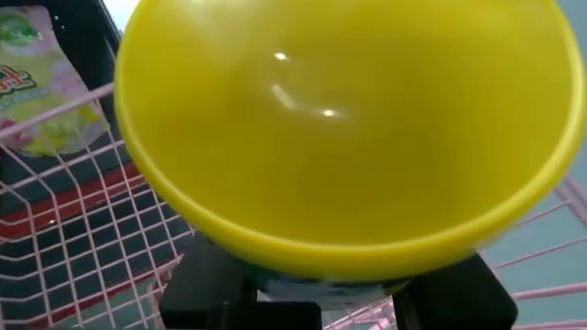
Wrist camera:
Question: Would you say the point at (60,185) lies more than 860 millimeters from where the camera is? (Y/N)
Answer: N

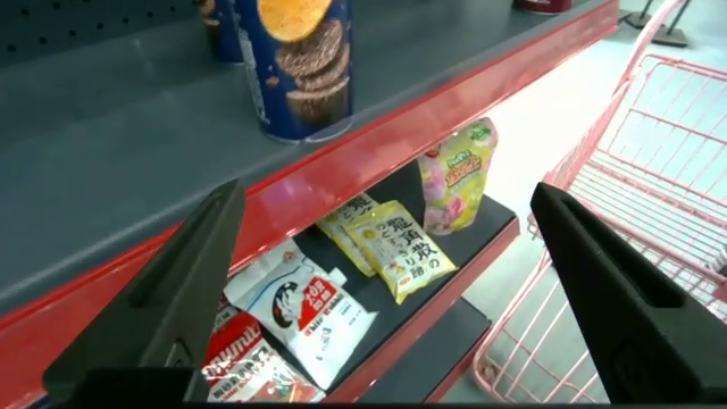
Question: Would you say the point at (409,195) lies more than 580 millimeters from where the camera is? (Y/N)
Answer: Y

